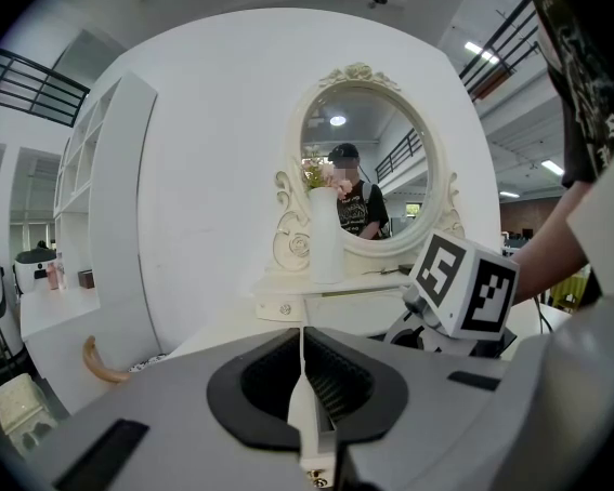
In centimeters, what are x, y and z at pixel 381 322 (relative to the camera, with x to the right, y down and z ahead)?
(11.8, 12.1, 22.8)

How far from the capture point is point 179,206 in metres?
0.543

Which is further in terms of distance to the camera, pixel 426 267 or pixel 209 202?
pixel 209 202

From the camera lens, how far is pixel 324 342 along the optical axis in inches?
3.24

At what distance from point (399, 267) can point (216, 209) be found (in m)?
0.636

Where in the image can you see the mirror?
(363,164)

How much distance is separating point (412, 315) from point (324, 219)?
0.935 feet

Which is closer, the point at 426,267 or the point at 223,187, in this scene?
the point at 426,267

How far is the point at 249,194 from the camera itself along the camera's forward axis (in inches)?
19.85

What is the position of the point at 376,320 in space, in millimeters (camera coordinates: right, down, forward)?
(113, 121, 237)

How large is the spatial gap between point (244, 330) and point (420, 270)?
1.231ft

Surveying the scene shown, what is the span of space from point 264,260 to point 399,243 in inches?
16.73

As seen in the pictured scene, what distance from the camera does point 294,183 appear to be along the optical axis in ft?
1.532

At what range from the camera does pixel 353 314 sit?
26.6 cm

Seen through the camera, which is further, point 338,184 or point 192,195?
point 192,195

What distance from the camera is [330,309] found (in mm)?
287

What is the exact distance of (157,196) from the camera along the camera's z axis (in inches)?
21.69

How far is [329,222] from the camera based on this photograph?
1.292ft
